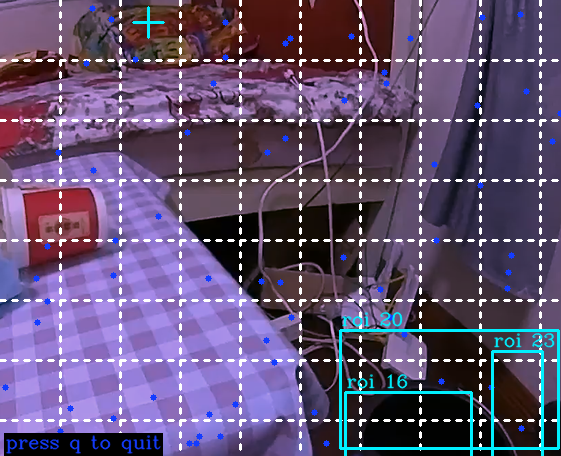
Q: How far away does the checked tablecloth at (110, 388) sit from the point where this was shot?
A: around 0.195 metres
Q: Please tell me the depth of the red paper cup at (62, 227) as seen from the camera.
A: around 0.283 metres
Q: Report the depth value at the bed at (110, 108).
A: around 0.641 metres
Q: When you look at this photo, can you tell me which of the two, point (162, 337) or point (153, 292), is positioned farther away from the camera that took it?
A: point (153, 292)
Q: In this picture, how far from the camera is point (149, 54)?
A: around 1.359 metres
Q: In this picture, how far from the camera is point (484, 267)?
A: around 0.696 metres
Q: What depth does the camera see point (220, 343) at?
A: around 0.239 metres
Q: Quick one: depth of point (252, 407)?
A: around 0.203 metres
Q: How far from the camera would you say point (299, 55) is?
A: around 1.292 metres
